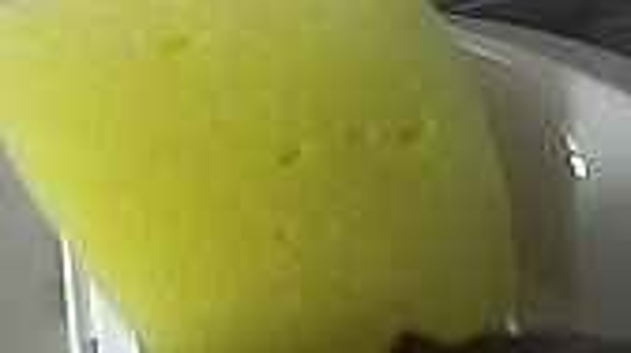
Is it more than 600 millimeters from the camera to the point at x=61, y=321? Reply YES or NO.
NO.
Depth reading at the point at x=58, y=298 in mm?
333 millimeters from the camera.
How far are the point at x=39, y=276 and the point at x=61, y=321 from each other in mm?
Roughly 52 millimeters in a straight line.
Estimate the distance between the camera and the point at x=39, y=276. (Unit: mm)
I'd estimate 328 millimeters.
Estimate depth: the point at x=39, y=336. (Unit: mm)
Somewhere near 323 millimeters.
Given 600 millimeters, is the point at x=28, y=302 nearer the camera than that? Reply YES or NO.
YES.
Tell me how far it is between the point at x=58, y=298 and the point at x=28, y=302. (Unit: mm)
~24 millimeters
